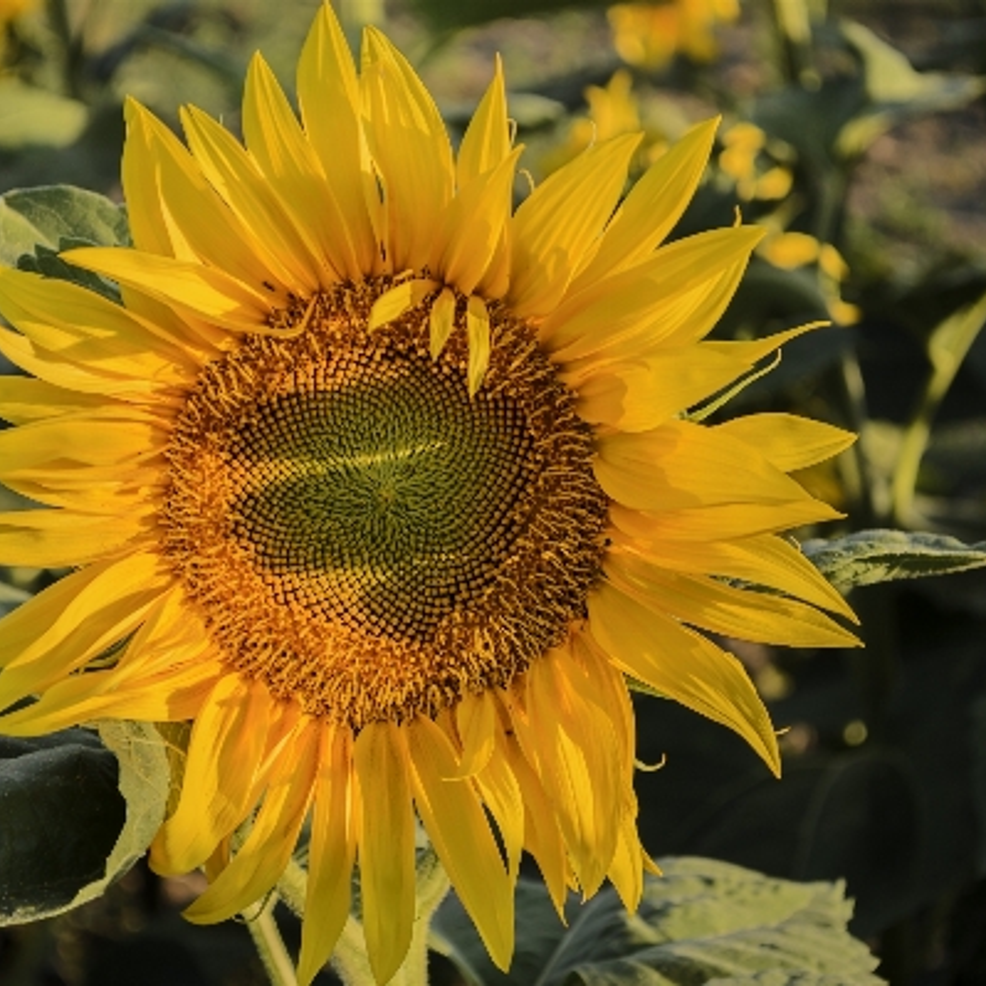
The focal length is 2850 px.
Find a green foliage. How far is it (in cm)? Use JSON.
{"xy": [908, 557], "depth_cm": 70.8}
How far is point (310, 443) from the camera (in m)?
0.77
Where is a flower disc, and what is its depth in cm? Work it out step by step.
Location: (384, 512)
Edge pixels: (171, 458), (596, 562)
Size in the image = √((596 - 171)² + (562 - 458)²) = 438 px
Real size ≈ 11.7 cm
Distance from the camera = focal length × real size / size in the image = 2850 × 11.7 / 438 = 76.1 cm
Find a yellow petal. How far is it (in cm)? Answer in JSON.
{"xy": [21, 532], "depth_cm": 74.1}
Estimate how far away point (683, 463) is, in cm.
70.6
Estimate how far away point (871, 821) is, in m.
1.12
